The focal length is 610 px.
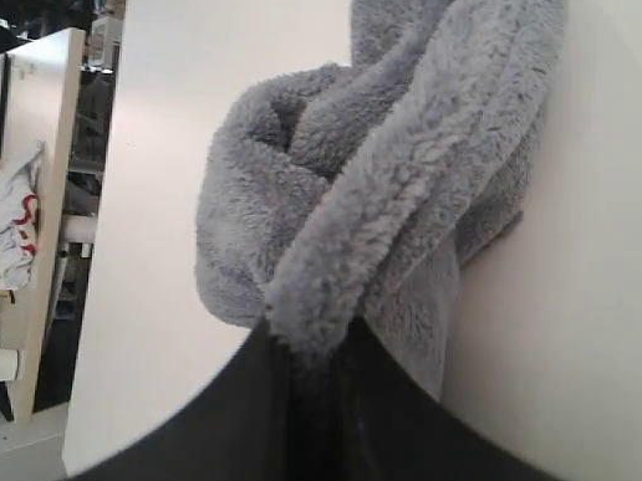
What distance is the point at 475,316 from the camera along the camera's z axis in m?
0.230

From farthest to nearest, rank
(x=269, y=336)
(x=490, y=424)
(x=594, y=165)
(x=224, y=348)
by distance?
(x=224, y=348)
(x=490, y=424)
(x=594, y=165)
(x=269, y=336)

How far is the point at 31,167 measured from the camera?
3.782ft

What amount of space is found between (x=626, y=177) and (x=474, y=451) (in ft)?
0.478

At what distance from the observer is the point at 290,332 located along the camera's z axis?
10.1 centimetres

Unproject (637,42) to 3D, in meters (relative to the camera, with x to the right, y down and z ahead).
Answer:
(0.095, -0.059, 0.185)

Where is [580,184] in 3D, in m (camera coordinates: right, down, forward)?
(0.083, -0.018, 0.199)

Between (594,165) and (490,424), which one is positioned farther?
(490,424)

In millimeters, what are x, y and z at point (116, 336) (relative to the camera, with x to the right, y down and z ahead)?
(-204, 95, 613)

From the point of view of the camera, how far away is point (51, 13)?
354.2cm

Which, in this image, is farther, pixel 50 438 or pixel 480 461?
pixel 50 438

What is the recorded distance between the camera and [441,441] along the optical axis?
70 millimetres

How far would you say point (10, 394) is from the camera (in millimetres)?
1180

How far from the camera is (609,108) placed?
0.192 metres

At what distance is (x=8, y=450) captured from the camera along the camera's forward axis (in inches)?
64.30

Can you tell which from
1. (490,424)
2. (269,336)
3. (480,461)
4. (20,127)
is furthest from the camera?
(20,127)

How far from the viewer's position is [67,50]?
1.064 m

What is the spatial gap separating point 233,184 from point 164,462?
10.1 centimetres

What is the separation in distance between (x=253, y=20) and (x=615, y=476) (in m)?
0.332

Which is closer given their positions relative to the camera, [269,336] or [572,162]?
[269,336]

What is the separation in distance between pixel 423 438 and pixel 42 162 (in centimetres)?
121.3

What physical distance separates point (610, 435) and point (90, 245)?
1.117 m

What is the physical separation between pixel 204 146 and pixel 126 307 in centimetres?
21.6
